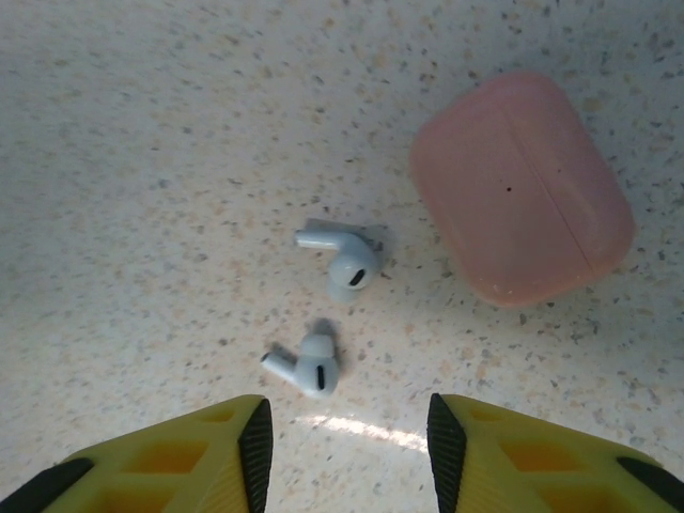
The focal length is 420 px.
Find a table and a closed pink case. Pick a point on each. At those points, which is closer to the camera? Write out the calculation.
Table: pixel (160, 107), depth ≈ 18.0 cm
Closed pink case: pixel (521, 187), depth ≈ 10.4 cm
Comparison: 10.4 < 18.0
Closer to the camera: closed pink case
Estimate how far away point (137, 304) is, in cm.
19.5
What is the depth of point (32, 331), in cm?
23.3
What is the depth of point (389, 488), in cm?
14.8
